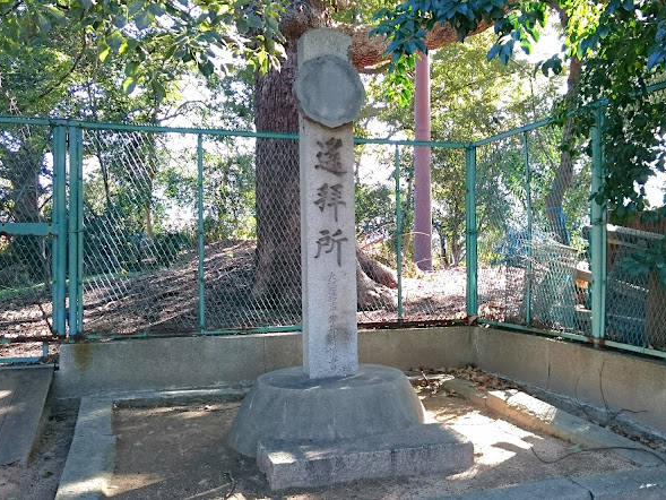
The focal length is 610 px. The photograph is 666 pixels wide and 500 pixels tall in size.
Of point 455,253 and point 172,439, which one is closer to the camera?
point 172,439

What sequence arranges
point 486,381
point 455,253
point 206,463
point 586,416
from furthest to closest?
point 455,253, point 486,381, point 586,416, point 206,463

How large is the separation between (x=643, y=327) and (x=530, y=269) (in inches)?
62.0

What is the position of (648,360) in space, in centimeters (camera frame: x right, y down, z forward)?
(257, 90, 497)

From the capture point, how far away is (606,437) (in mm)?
4572

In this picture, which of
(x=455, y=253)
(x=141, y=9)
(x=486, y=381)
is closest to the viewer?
(x=141, y=9)

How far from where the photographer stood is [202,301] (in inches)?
252

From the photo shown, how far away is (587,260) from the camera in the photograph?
5857mm

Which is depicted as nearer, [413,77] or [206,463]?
[206,463]

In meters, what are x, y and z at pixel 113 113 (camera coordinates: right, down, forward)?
(-5.06, -3.14, 13.96)

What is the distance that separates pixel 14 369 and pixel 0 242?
140 cm

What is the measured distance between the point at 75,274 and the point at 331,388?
303 centimetres

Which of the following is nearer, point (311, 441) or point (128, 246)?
point (311, 441)

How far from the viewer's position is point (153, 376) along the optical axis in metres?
6.21

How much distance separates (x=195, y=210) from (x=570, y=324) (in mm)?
4096

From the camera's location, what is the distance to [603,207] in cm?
513

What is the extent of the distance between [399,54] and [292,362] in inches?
140

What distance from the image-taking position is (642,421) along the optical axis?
4.92 meters

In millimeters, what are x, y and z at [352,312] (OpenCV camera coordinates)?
(159, 521, 5041)

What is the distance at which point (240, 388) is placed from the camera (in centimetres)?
636

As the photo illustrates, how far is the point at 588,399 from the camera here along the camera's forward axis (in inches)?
218

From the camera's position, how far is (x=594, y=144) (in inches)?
217

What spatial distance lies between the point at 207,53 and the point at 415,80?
12.8 meters
